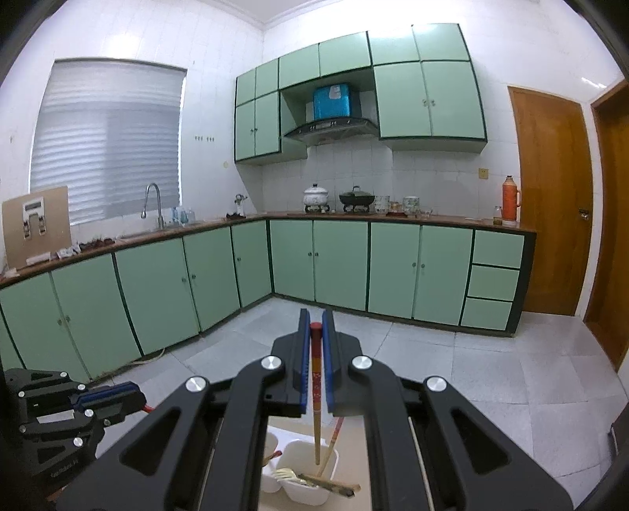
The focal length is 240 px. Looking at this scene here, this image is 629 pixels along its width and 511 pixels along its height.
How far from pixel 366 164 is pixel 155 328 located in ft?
7.036

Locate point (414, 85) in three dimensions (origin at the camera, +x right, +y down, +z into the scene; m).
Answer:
(0.698, -1.220, 1.290)

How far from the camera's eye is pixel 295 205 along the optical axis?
8.431 feet

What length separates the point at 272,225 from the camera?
6.912ft

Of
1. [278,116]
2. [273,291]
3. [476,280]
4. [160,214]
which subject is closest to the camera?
[476,280]

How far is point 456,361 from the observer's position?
1185 mm

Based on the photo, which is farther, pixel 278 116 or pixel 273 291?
pixel 273 291

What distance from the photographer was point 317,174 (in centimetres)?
235.3

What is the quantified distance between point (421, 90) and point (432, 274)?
1305 millimetres

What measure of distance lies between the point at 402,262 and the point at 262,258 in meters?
1.195

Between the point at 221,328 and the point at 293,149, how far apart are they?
171.7 cm

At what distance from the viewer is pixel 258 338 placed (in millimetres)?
1593

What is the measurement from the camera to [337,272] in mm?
1880

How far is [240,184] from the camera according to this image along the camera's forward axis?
7.999ft

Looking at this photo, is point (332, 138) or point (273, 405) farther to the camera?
point (332, 138)

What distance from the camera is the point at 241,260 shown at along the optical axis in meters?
1.897

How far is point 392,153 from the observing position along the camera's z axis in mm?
1925

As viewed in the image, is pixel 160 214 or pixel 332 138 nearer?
pixel 160 214

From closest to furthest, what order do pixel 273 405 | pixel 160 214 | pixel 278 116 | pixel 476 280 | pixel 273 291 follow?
1. pixel 273 405
2. pixel 476 280
3. pixel 160 214
4. pixel 278 116
5. pixel 273 291

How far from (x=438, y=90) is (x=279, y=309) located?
2.148 m

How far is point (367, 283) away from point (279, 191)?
1.501 m

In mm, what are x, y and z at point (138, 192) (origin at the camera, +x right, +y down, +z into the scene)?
(-1418, -520, 1492)

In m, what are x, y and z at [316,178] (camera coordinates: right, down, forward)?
(0.008, -0.806, 2.370)
